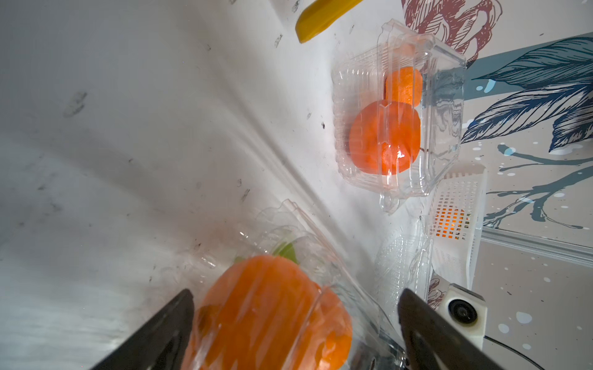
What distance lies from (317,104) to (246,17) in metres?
0.091

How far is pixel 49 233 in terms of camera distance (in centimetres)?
9.1

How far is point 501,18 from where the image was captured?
31.9cm

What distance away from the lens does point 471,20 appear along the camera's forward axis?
1.098ft

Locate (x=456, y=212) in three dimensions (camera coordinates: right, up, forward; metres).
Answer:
(0.421, -0.077, 0.543)

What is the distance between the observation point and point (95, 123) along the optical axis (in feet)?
0.317

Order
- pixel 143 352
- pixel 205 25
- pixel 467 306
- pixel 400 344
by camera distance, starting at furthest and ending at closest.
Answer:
pixel 400 344, pixel 467 306, pixel 205 25, pixel 143 352

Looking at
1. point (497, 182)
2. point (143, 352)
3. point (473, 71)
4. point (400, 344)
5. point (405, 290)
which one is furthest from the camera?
point (497, 182)

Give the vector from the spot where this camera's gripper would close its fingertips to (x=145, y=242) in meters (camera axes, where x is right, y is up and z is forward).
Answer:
(-0.084, 0.018, 0.021)

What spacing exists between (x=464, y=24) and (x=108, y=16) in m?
0.472

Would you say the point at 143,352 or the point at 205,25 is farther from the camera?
the point at 205,25

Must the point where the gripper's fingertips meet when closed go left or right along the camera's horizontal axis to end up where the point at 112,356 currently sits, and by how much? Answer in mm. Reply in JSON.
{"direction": "left", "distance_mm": 53}

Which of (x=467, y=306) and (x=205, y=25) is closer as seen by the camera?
(x=205, y=25)

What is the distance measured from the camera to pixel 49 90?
8.6cm

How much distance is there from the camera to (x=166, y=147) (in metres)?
0.118

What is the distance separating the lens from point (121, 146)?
10.4 cm

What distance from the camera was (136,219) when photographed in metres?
0.112

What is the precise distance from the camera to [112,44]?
0.320 ft

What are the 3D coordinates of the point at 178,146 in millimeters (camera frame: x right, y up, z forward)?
(-69, 19, 122)

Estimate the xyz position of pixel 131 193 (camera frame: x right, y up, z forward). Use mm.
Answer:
(-86, -6, 109)

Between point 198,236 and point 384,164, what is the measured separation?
17.9 centimetres

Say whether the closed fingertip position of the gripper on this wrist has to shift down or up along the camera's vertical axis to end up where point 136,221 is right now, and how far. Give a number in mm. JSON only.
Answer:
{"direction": "up", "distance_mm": 30}

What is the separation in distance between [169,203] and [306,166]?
121 mm

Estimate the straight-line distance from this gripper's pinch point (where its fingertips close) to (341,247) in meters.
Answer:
0.187

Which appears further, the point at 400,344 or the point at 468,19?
the point at 468,19

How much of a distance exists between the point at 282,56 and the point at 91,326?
0.198 m
